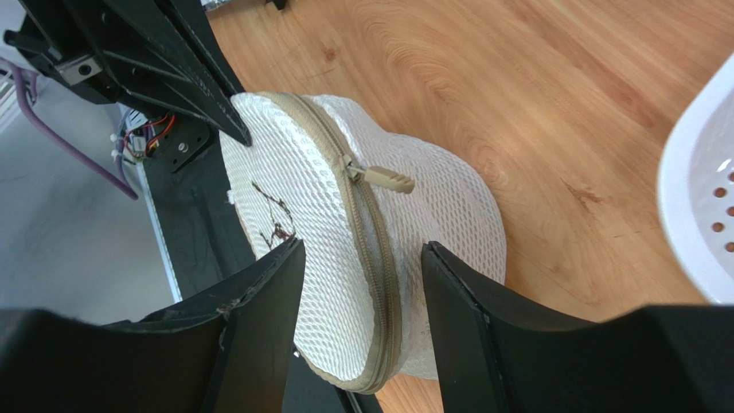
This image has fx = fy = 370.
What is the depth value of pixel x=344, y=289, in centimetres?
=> 15.2 centimetres.
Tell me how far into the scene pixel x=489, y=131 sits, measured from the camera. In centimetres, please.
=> 28.5 centimetres.
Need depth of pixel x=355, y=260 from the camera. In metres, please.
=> 0.138 metres.
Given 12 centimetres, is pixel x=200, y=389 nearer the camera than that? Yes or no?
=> Yes.
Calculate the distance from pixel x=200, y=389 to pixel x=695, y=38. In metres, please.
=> 0.336 metres.
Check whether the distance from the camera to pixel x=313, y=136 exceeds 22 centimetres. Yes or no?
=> No.
